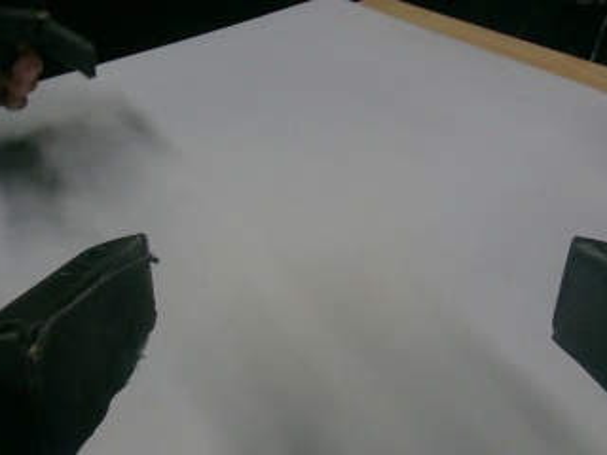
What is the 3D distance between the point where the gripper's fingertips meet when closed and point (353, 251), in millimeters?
147

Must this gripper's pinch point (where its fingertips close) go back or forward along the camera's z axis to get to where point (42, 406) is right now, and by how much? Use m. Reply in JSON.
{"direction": "back", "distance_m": 0.056}

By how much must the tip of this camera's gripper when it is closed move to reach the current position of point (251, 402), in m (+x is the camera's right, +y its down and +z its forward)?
(-0.035, 0.077, 0.083)

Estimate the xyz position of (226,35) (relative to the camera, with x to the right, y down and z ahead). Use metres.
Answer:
(-0.097, -0.244, 0.522)

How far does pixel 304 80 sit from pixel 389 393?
0.33 metres

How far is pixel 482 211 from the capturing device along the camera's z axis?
27.4cm

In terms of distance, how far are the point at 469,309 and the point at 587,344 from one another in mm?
149

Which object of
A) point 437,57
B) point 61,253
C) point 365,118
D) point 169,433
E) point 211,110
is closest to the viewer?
point 169,433

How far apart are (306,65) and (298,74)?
2.4 centimetres

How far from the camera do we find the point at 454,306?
22.5 cm

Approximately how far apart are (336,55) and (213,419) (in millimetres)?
395

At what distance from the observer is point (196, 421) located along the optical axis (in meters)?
0.19

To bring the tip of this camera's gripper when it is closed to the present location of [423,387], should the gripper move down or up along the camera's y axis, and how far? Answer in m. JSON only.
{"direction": "down", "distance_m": 0.070}

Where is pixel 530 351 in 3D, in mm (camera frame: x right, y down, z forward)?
(113, 62, 203)

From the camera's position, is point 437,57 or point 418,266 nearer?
point 418,266

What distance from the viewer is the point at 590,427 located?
0.18 meters

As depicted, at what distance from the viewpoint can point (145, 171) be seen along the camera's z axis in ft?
1.09

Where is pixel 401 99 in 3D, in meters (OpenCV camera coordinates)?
(0.092, -0.120, 0.384)

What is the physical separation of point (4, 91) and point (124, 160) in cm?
9.3

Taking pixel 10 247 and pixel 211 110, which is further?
pixel 211 110

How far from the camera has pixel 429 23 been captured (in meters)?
0.55

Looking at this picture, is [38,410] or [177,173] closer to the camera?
[38,410]

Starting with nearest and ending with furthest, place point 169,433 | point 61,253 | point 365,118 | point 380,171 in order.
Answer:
point 169,433
point 61,253
point 380,171
point 365,118

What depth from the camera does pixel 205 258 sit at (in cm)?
26.2

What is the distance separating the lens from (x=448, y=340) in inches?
8.30

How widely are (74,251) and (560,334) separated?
0.917ft

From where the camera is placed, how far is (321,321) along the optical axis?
0.735ft
